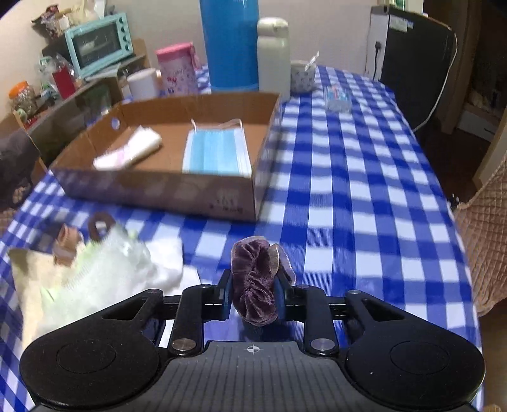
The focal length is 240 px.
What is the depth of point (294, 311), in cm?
9.0
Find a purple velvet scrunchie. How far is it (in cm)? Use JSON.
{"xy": [252, 276], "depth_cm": 13.3}
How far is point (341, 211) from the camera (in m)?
0.266
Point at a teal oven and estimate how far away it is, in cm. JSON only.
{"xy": [99, 43], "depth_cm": 78.7}
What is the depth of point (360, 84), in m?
0.561
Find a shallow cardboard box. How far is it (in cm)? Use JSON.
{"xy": [154, 183], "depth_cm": 24.3}
